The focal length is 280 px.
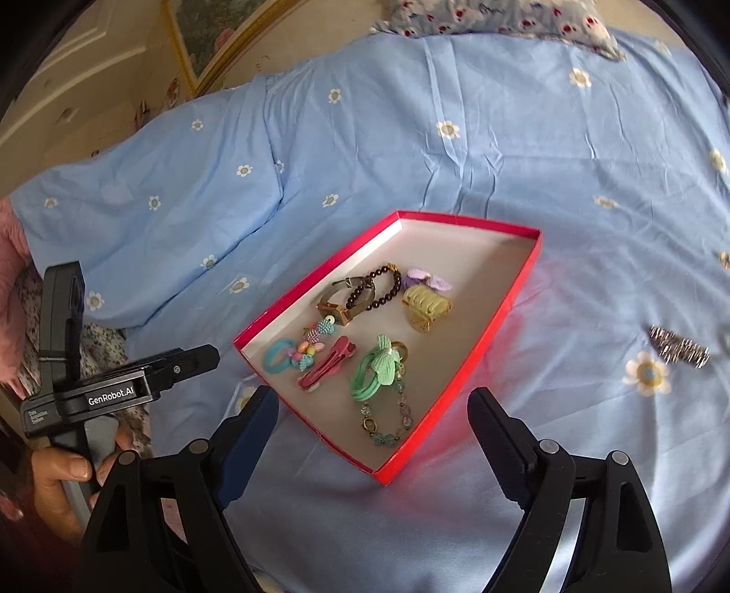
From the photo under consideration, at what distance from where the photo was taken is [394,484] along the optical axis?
0.143m

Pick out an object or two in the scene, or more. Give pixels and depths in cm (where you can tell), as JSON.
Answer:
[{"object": "blue hair tie", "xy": [273, 353]}, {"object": "green hair tie", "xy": [376, 370]}, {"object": "red tray", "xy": [492, 328], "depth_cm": 19.3}, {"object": "flowered pillow", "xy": [497, 18]}, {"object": "watch", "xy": [335, 306], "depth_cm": 26.6}, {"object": "dark bead bracelet", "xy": [376, 291]}]

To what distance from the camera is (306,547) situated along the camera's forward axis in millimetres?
118

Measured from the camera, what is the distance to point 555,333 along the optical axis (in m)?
0.187

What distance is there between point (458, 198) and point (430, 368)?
0.361 meters

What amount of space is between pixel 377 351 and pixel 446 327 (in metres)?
0.065

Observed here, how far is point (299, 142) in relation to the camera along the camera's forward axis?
2.235 ft

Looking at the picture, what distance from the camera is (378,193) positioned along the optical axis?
56.8 cm

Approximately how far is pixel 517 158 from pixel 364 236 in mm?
335

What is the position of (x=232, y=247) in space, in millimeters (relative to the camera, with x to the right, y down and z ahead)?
(-372, -178, 675)

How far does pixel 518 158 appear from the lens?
406 millimetres

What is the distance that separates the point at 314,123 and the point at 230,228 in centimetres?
36.9

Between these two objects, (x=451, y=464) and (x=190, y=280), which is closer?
(x=451, y=464)

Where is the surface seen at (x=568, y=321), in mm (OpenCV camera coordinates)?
(164, 7, 191)

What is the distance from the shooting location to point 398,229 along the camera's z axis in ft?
1.292

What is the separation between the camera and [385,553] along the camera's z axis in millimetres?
106

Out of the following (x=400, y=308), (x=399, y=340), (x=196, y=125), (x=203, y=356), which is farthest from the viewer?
(x=196, y=125)

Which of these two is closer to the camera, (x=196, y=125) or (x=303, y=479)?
(x=303, y=479)
